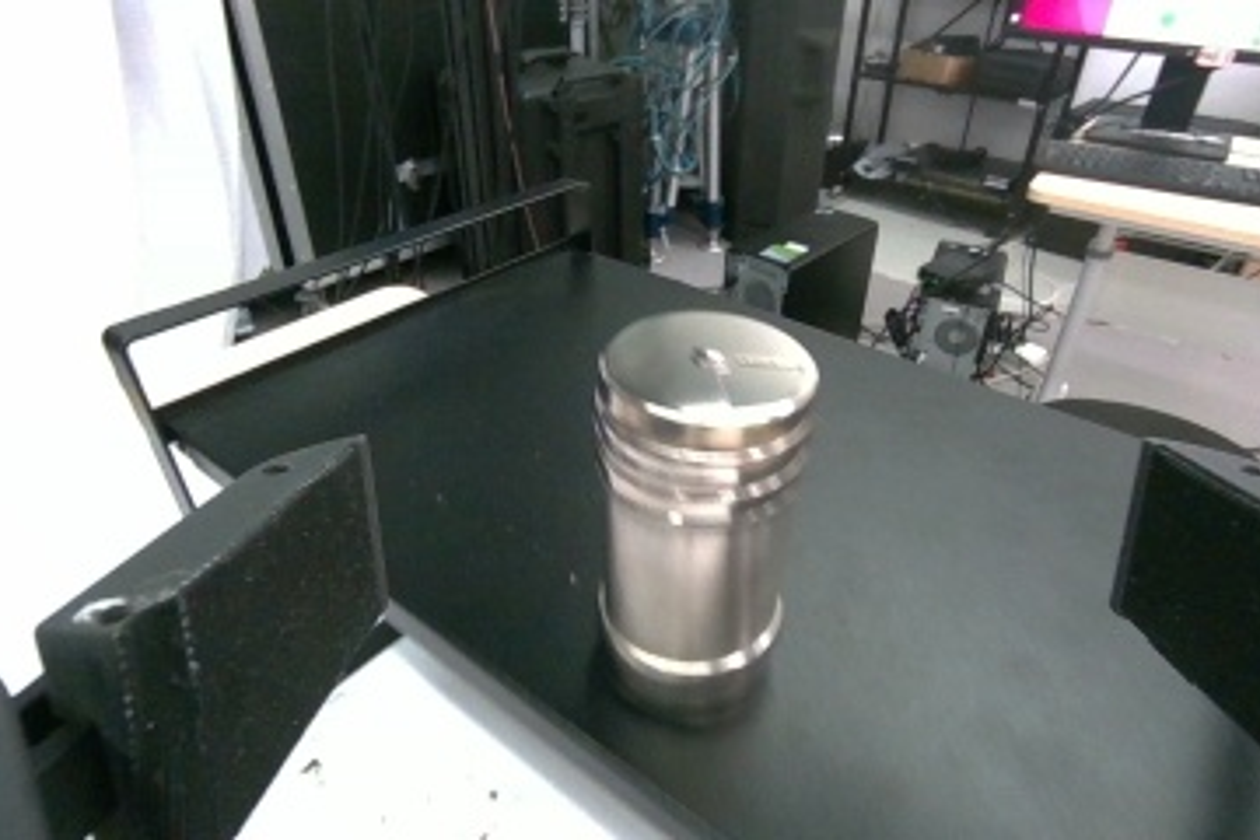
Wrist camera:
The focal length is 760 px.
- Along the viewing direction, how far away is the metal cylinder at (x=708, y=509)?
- 13.6 centimeters
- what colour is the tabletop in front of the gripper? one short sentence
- The tabletop is black.
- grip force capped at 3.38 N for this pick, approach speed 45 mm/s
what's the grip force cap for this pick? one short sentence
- The grip force cap is 3.38 N.
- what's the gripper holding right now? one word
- Nothing
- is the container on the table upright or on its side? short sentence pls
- The container is standing upright.
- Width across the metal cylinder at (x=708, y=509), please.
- 3.4 centimeters
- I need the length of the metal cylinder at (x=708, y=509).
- 8.9 centimeters
